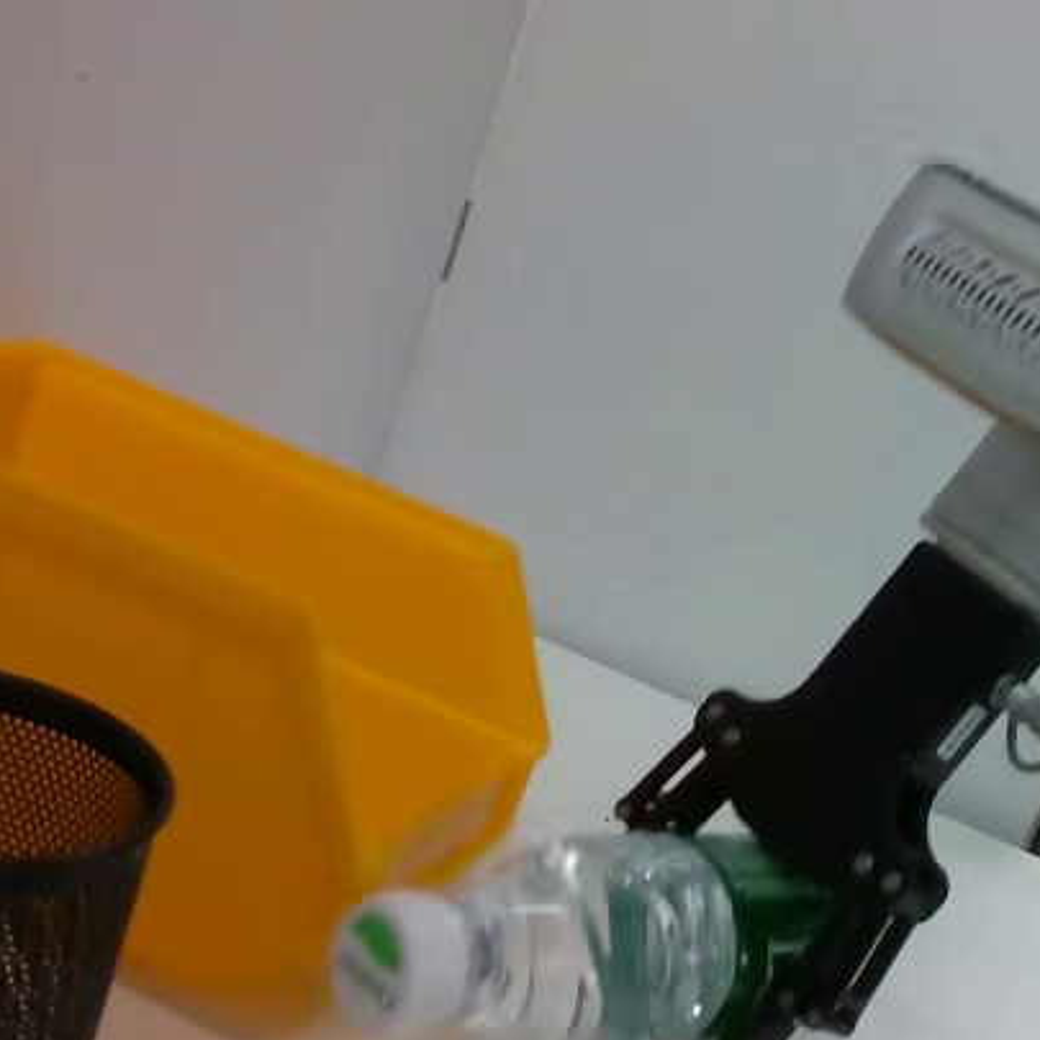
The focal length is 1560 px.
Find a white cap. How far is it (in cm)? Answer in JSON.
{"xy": [399, 964], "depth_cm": 35.5}
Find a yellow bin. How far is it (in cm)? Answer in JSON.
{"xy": [306, 635], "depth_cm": 39.0}
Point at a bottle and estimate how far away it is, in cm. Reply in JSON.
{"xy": [609, 948], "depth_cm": 39.1}
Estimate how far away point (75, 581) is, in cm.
40.4
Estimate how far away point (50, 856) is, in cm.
27.1
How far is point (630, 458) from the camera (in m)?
0.827
